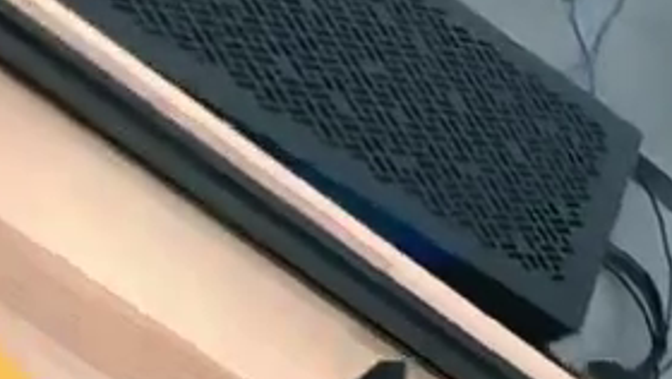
Operator: Pick the nearer of the spot at pixel <58, 113> and the spot at pixel <570, 329>. Reply in plain English.
Robot: Should be the spot at pixel <58, 113>.
Operator: Looking at this photo, what's the depth of the spot at pixel <522, 332>? Reply in plain English.
Robot: It's 667 millimeters away.
Operator: In this photo, does the spot at pixel <622, 135> lie less than 2000 millimeters from the point the shot was taken from?
Robot: Yes
Operator: What is the Euclidean distance between the spot at pixel <541, 82> and the spot at pixel <570, 329>? Reply in plain English.
Robot: About 244 millimeters.
Operator: Which of the spot at pixel <630, 337> and the spot at pixel <366, 325> is at the greater distance from the camera? Reply in plain English.
Robot: I'd go with the spot at pixel <630, 337>.
Operator: Along the viewing direction, how far away is the spot at pixel <541, 82>? Reply in plain English.
Robot: Close to 746 millimeters.
Operator: Could you work out the distance between the spot at pixel <522, 332> and the spot at pixel <366, 325>? Reply in plain English.
Robot: Around 350 millimeters, point to point.
Operator: What distance is there between the spot at pixel <630, 337> and the spot at pixel <58, 113>? Reply in plain English.
Robot: Approximately 1246 millimeters.
